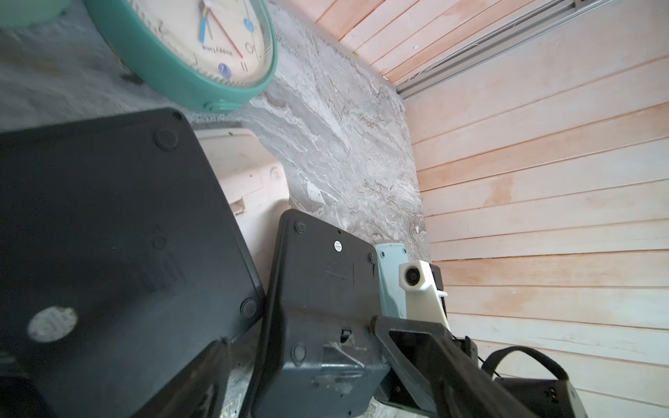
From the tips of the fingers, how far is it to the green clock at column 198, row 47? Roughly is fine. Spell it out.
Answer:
Nineteen centimetres
